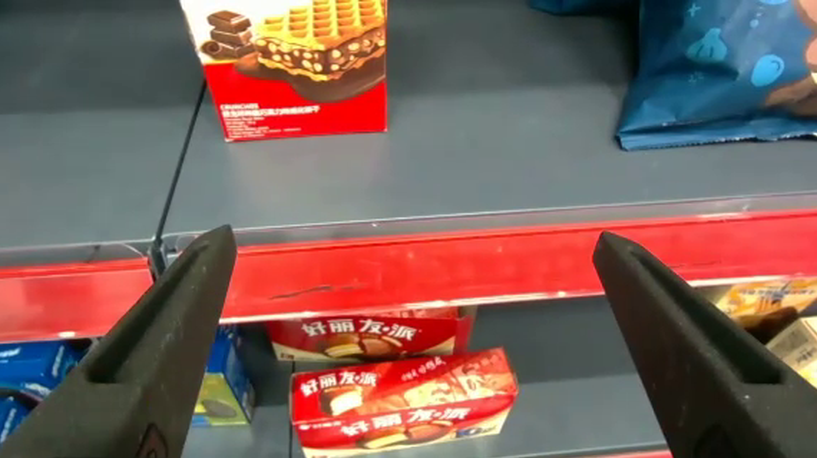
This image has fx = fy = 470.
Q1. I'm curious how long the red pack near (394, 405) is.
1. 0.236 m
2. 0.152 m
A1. 1. 0.236 m

